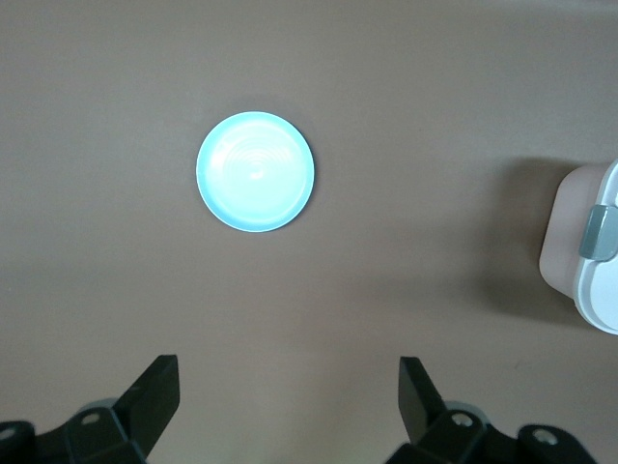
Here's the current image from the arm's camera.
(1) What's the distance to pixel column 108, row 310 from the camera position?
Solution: 64.4 cm
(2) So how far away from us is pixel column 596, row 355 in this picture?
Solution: 61.6 cm
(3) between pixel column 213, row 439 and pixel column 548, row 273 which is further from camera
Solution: pixel column 213, row 439
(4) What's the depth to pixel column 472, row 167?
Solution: 58.4 cm
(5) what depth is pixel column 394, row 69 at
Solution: 56.9 cm
